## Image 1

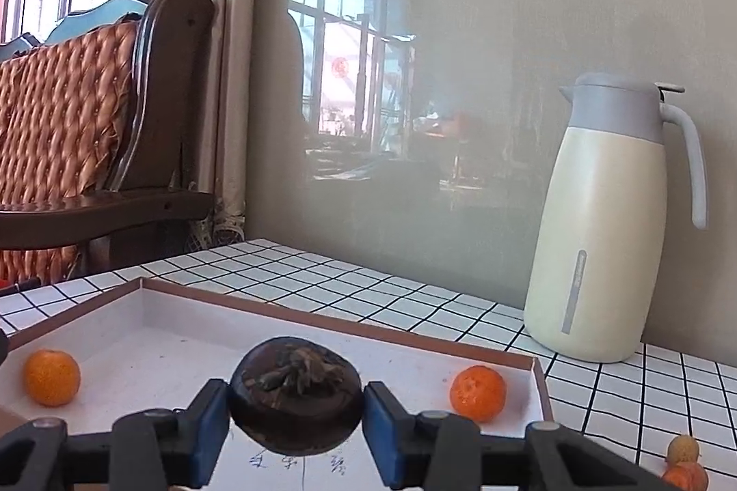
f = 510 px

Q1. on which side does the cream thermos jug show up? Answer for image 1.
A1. right

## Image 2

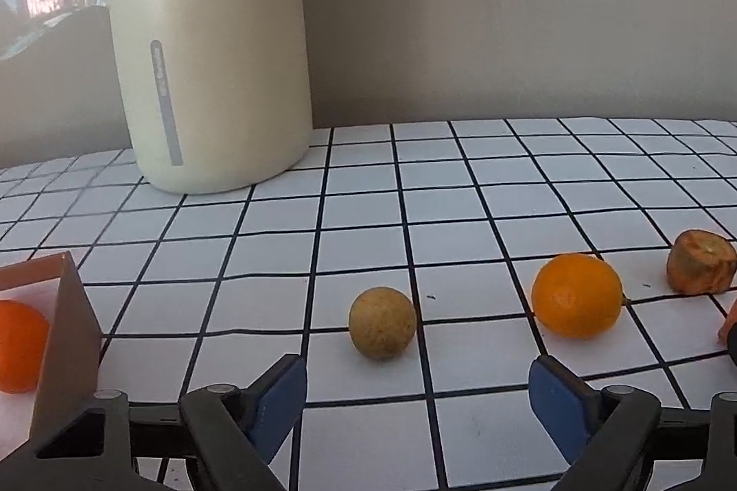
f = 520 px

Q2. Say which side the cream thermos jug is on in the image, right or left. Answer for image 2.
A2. left

